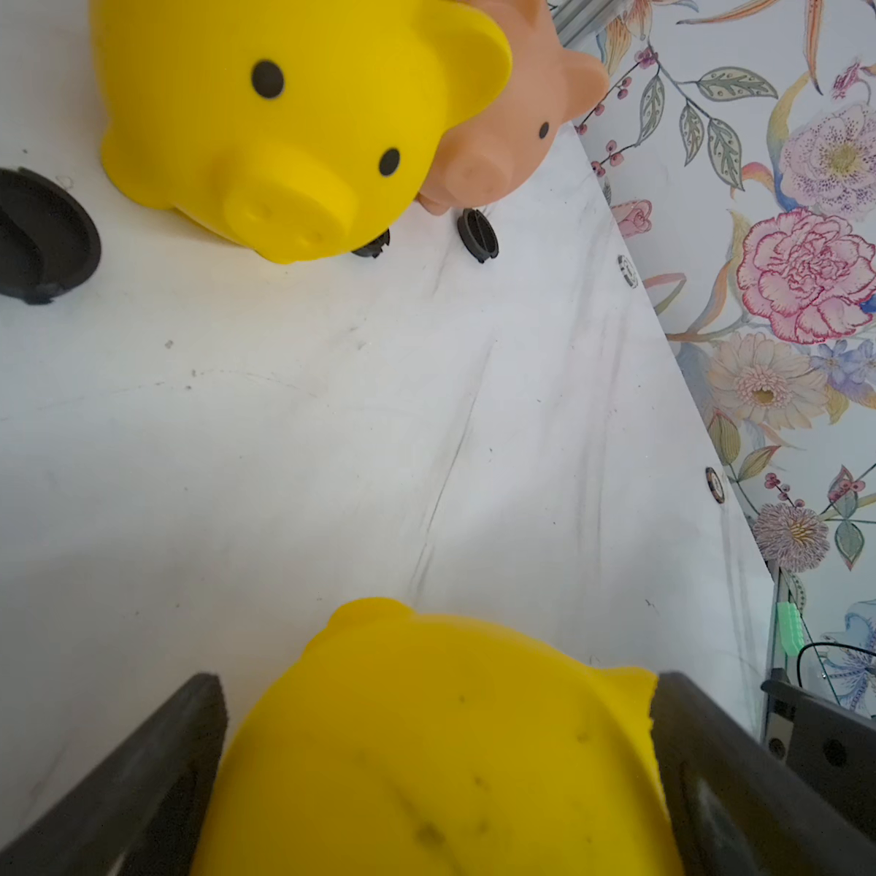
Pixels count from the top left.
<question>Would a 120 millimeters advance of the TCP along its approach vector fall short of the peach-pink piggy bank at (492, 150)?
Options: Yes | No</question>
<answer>Yes</answer>
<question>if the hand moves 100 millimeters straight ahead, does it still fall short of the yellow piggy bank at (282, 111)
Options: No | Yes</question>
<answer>No</answer>
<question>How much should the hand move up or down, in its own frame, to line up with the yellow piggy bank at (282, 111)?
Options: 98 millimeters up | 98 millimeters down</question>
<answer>98 millimeters up</answer>
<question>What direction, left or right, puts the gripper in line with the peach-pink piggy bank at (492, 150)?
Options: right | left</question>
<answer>right</answer>
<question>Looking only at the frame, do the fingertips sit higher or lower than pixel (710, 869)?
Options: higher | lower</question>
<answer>higher</answer>
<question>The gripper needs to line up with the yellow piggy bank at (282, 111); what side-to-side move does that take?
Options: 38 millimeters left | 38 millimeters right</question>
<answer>38 millimeters left</answer>
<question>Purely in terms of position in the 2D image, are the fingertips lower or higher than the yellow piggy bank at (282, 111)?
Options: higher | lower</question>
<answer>lower</answer>
